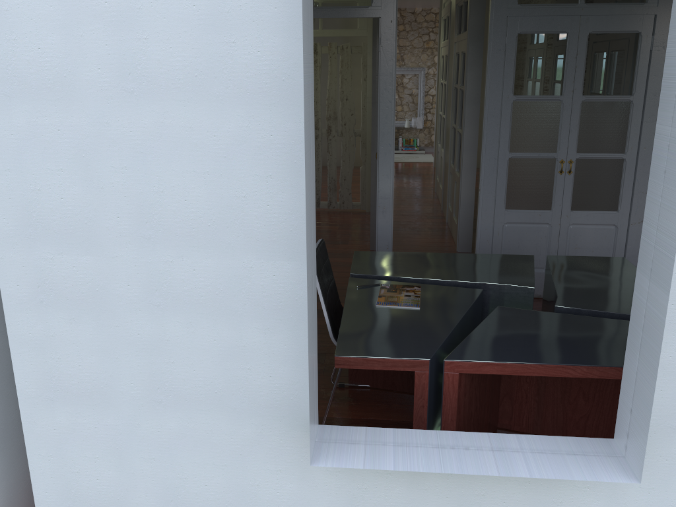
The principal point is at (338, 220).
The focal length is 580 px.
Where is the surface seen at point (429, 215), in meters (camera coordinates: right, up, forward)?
(1.16, 0.07, 7.41)

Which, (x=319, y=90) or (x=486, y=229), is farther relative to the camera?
(x=319, y=90)

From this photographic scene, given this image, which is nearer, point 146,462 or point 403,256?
point 146,462

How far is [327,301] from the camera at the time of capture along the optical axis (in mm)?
2952

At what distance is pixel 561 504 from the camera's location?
1937mm

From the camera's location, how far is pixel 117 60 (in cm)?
169

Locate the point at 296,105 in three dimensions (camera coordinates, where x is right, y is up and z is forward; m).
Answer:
(-0.12, 0.33, 1.68)

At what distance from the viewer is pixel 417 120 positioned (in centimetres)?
1237

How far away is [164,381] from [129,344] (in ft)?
0.56

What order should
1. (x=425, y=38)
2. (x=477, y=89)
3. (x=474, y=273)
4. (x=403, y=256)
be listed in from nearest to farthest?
(x=474, y=273) → (x=403, y=256) → (x=477, y=89) → (x=425, y=38)

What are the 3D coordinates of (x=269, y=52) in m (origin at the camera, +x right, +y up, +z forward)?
(-0.19, 0.47, 1.65)

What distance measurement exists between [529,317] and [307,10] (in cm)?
193

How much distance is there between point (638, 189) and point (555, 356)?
8.49 feet

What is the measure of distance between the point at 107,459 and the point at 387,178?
3.06 meters

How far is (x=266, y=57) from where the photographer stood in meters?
1.65

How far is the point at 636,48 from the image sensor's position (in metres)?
4.24

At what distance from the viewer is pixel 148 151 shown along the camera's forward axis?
175cm

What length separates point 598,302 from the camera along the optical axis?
3000mm

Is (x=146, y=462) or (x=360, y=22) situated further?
(x=360, y=22)

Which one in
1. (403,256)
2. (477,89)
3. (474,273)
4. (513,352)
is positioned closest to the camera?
(513,352)

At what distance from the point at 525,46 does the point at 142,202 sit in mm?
3418

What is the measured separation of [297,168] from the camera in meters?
1.72

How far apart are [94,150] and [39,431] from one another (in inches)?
40.6
